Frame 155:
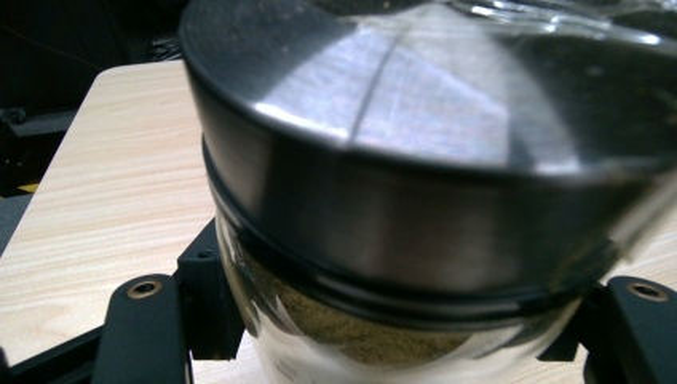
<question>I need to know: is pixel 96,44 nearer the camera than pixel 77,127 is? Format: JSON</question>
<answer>{"estimate": false}</answer>
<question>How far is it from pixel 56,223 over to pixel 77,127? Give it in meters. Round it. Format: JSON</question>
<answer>{"estimate_m": 0.13}</answer>
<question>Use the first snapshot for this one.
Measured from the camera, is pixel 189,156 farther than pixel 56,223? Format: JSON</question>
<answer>{"estimate": true}</answer>
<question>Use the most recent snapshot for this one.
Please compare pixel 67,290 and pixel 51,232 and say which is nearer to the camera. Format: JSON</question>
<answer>{"estimate": "pixel 67,290"}</answer>
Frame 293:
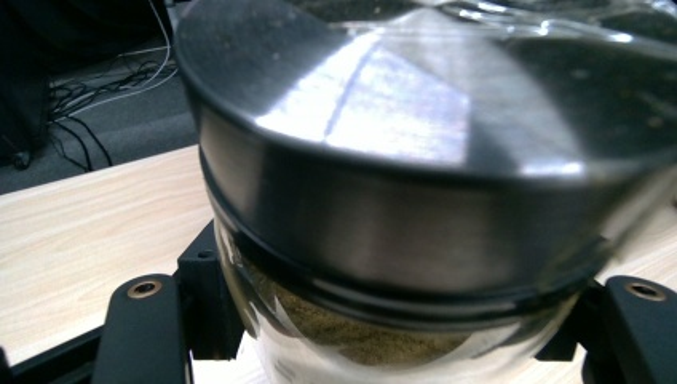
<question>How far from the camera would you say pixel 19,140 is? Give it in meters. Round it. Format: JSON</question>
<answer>{"estimate_m": 1.30}</answer>
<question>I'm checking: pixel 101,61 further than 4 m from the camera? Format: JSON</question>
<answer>{"estimate": false}</answer>
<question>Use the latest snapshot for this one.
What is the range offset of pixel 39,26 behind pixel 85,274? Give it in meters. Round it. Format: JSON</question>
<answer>{"estimate_m": 1.27}</answer>
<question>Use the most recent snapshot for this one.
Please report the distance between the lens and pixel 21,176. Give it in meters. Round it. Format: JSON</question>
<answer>{"estimate_m": 1.28}</answer>
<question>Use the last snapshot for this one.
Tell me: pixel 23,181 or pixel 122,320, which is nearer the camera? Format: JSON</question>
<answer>{"estimate": "pixel 122,320"}</answer>
